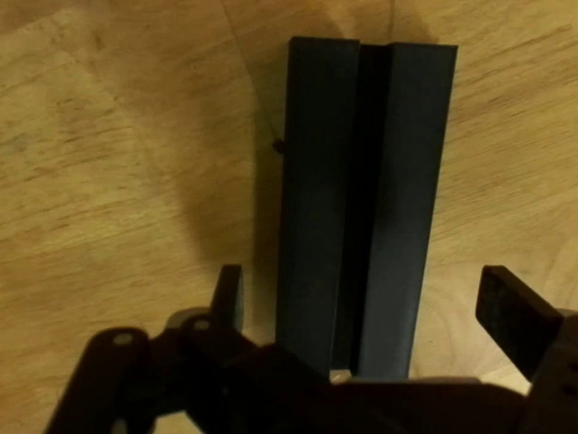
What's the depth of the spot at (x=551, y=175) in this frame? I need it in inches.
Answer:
I'd estimate 8.1 inches.
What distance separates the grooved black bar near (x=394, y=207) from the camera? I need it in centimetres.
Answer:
Close to 18.3 centimetres.
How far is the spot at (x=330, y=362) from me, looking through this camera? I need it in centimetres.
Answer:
Roughly 20.6 centimetres.
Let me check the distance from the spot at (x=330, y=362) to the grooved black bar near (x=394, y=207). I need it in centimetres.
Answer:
roughly 7.9 centimetres
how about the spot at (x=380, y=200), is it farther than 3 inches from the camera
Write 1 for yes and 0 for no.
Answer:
1
